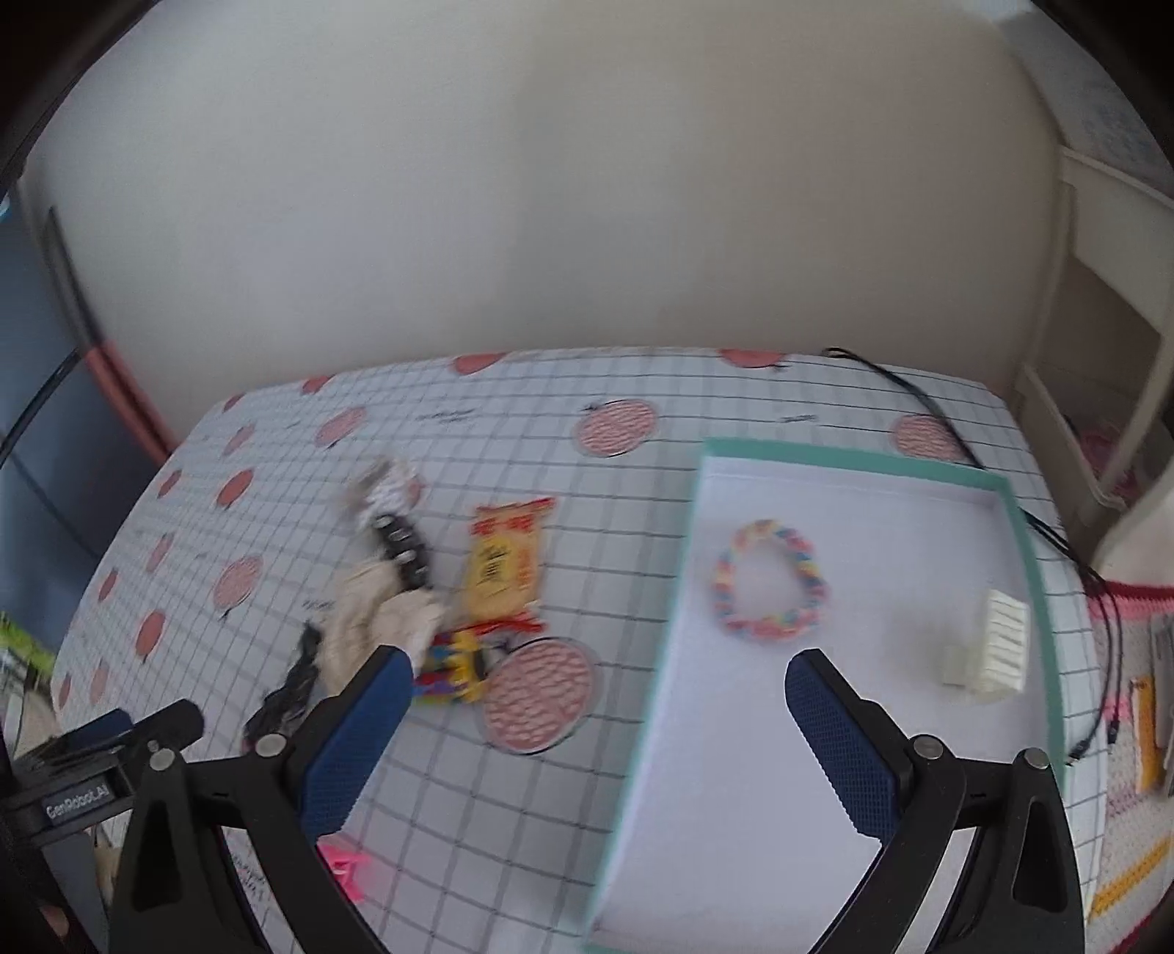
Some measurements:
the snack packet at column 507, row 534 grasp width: 43 millimetres
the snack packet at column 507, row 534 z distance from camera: 269 millimetres
